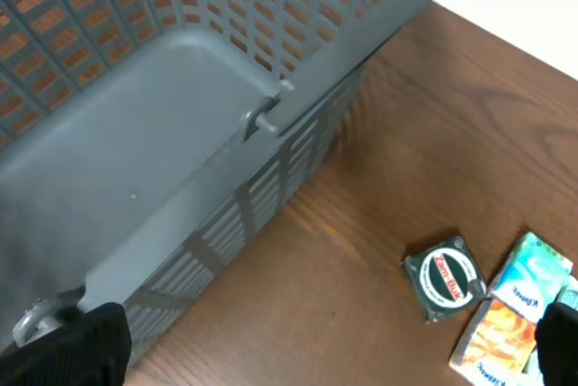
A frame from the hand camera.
How far ahead, along the approach direction, is the grey basket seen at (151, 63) from the gripper fingers? A rough figure will do. -> 39 cm
does the gripper need to shift right to line up with the grey basket
(yes/no) -> no
Lateral offset, tool tip to the teal packet seen at (530, 281)? A rough figure will do. -> 19 cm to the right
How far ahead of the fingertips, along the gripper's axis, is the teal packet seen at (530, 281)? A rough figure will do. -> 25 cm
